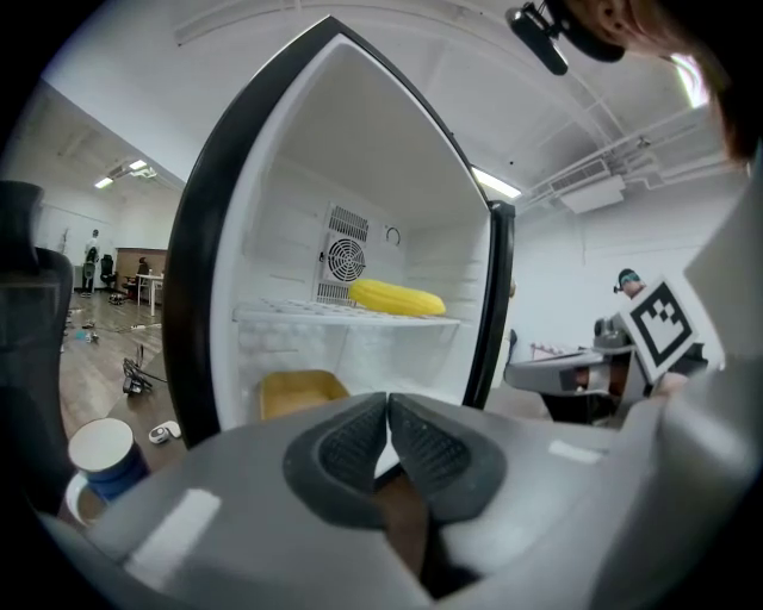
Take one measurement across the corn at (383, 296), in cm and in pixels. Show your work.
Physical span ≈ 15.7 cm
Opposite edges: (349, 290), (445, 309)
Apparent span = √((445 - 349)² + (309 - 290)²) = 98 px
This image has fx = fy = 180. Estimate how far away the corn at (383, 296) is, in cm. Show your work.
Depth = focal length × physical span / apparent span = 180 × 15.7 / 98 = 28.8 cm
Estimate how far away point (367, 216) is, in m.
0.360
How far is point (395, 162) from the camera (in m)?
0.229
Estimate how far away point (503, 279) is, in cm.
32.3
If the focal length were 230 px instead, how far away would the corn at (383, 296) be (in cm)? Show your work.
Depth = focal length × physical span / apparent span = 230 × 15.7 / 98 = 36.8 cm
